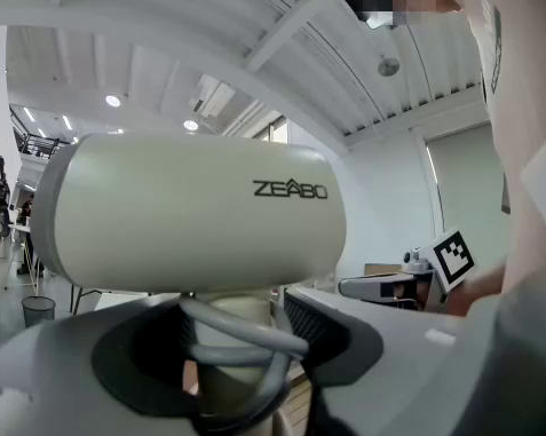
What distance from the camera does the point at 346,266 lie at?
254.4 centimetres

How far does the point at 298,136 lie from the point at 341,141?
133.3cm

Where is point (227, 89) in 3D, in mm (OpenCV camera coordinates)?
(-1204, -3718, 4115)

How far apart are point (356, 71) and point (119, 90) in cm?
748.8

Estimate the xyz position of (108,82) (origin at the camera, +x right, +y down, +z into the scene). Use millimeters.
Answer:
(-5587, -4801, 3303)

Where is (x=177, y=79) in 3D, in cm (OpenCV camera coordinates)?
(-282.7, -439.2, 393.1)

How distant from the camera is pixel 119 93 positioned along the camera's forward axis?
12.629 ft

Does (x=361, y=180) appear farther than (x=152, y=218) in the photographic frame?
Yes

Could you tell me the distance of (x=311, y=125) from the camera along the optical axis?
6.750 feet

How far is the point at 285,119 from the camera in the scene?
4.519 meters

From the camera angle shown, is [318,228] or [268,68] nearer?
[318,228]

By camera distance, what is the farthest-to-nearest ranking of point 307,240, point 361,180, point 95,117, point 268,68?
1. point 95,117
2. point 361,180
3. point 268,68
4. point 307,240

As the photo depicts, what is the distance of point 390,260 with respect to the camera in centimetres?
210.7

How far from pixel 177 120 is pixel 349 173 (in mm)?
6874

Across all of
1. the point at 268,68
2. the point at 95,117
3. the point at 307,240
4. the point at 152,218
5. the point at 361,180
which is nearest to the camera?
the point at 152,218

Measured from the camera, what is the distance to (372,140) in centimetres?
239.3

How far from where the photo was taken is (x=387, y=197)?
223.4cm

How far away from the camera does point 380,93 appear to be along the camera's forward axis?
174.0 centimetres

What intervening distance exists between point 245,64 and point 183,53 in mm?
582

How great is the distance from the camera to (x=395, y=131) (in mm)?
2097

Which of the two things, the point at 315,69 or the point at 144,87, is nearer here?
the point at 315,69

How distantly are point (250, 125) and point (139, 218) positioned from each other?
227.15 inches

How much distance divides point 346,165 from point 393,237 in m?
1.316
